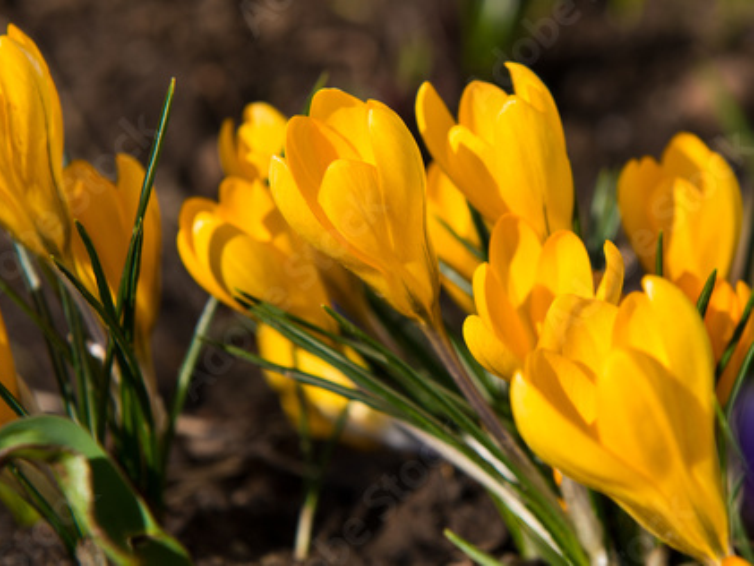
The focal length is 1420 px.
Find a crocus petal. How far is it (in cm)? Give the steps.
Position in the image: (561, 273)
Opposite edges: (536, 319), (577, 237)
Size in the image = √((577 - 536)² + (319 - 237)²) = 92 px
True size ≈ 1.5 cm
Depth = focal length × true size / size in the image = 1420 × 1.5 / 92 = 23.2 cm
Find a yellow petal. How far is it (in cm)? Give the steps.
Position in the image: (400, 183)
Opposite edges: (382, 104), (414, 260)
Size in the image = √((414 - 382)² + (260 - 104)²) = 159 px
True size ≈ 2.6 cm
Depth = focal length × true size / size in the image = 1420 × 2.6 / 159 = 23.2 cm
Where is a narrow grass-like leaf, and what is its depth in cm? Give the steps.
Position in the image: (140, 217)
Opposite edges: (129, 335), (171, 79)
Size in the image = √((171 - 129)² + (335 - 79)²) = 259 px
True size ≈ 4.7 cm
Depth = focal length × true size / size in the image = 1420 × 4.7 / 259 = 25.8 cm
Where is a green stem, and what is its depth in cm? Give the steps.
Position in the image: (482, 405)
Opposite edges: (427, 325), (554, 505)
Size in the image = √((554 - 427)² + (505 - 325)²) = 220 px
True size ≈ 3.9 cm
Depth = focal length × true size / size in the image = 1420 × 3.9 / 220 = 25.2 cm
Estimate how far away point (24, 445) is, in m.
0.23
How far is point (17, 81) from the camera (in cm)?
23.8
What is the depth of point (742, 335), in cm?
24.6
